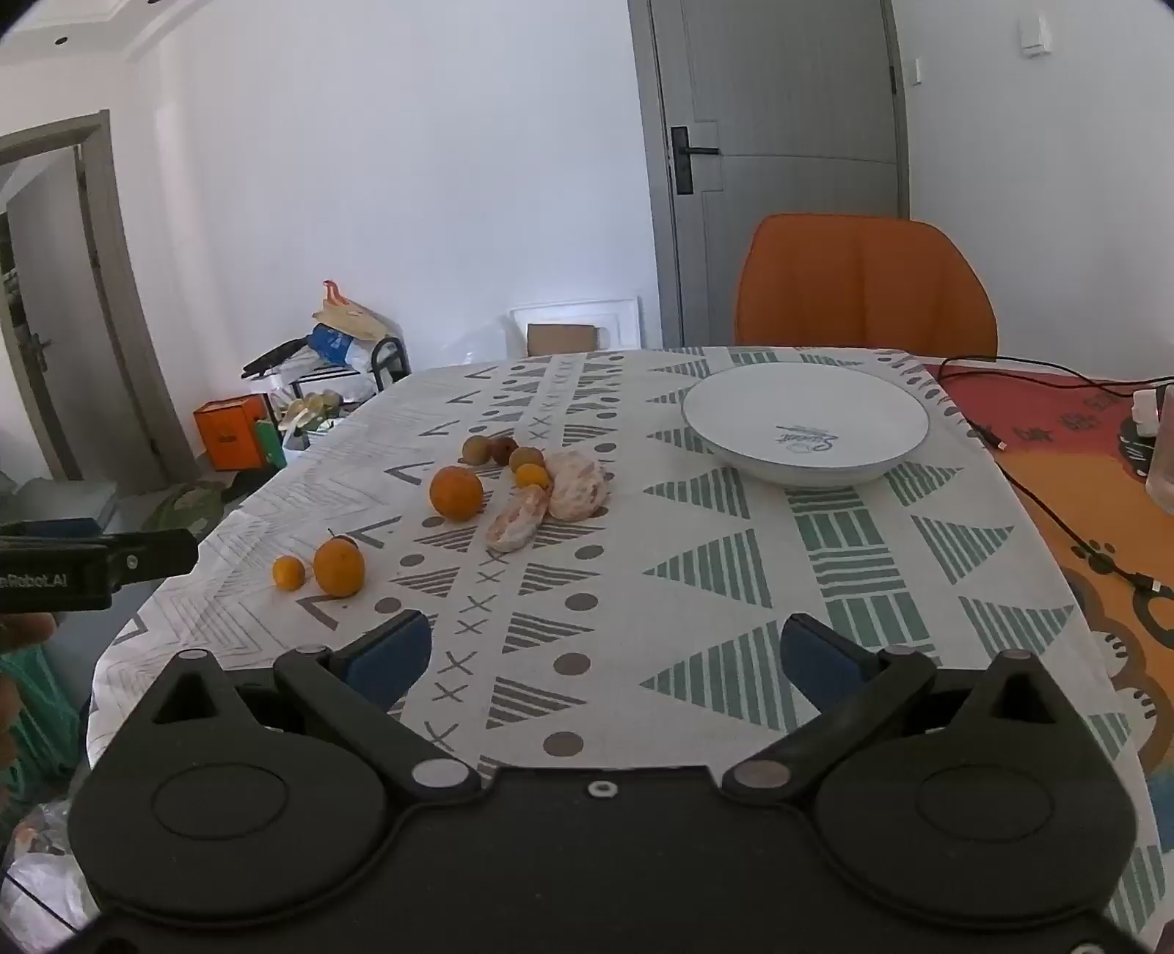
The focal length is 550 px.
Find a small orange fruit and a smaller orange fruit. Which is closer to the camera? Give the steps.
Small orange fruit: pixel (454, 492), depth ≈ 40.2 cm
Smaller orange fruit: pixel (287, 568), depth ≈ 34.8 cm
Compare the depths: 34.8 < 40.2
Closer to the camera: smaller orange fruit
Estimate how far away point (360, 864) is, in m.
0.040
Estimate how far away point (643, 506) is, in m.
0.399
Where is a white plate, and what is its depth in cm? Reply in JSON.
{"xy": [797, 425], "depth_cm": 47.4}
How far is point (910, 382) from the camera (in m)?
0.529
